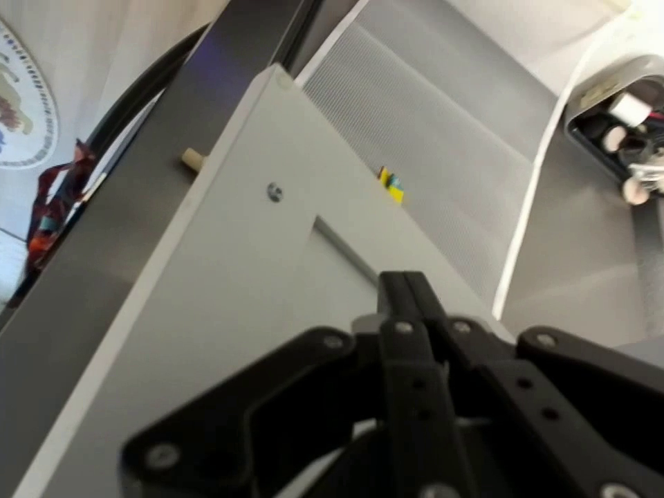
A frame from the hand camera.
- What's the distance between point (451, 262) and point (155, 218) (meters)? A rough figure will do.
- Close to 0.29 meters.
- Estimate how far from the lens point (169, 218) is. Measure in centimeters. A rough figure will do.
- Somewhere near 37 centimeters.
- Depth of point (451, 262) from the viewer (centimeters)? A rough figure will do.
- It's 51 centimeters away.
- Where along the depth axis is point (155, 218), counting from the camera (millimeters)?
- It's 366 millimeters away.
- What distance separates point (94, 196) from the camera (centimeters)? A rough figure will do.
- Approximately 35 centimeters.
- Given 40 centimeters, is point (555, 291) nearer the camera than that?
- No.
